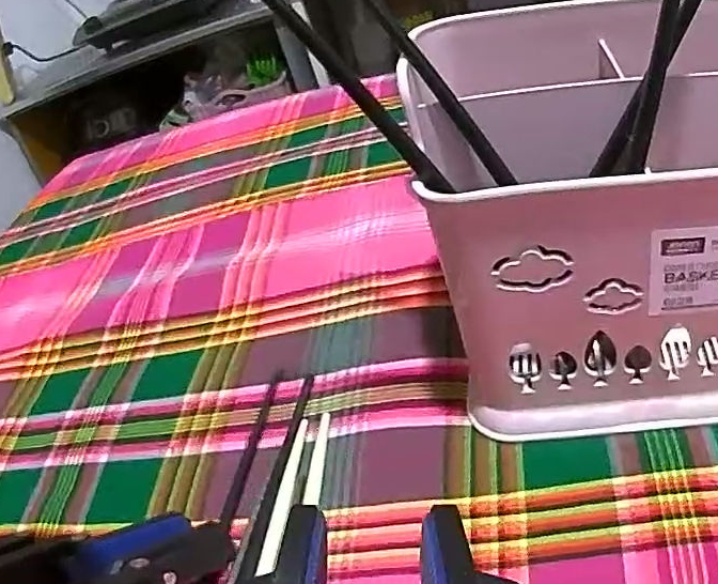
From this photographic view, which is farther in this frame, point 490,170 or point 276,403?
point 276,403

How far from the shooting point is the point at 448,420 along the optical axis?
268mm

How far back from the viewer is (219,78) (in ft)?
4.397

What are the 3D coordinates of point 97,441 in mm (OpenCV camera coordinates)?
(-138, 76, 320)

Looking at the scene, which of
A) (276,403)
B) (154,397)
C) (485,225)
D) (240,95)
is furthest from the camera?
(240,95)

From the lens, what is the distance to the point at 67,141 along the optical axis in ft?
5.013

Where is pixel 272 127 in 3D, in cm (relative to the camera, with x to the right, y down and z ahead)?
(-7.9, -15.3, 59.4)

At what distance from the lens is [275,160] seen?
528mm

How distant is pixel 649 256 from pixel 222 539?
18.7 cm

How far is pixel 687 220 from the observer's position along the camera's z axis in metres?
0.181

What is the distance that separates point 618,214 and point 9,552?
0.799 ft

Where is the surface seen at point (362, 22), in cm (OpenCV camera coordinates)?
(0.7, -64.0, 147.1)

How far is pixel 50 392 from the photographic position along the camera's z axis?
1.208ft

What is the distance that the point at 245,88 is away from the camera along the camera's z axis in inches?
51.66

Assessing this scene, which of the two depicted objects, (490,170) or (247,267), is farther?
(247,267)

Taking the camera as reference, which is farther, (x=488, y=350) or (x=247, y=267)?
(x=247, y=267)

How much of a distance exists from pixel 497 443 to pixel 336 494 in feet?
0.222

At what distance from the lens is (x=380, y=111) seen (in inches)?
7.90

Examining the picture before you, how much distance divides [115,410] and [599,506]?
9.83 inches

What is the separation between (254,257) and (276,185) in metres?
0.096

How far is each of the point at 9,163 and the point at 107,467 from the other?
4.437 feet

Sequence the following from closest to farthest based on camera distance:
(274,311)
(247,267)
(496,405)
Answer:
(496,405)
(274,311)
(247,267)

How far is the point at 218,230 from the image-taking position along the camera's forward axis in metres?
0.455
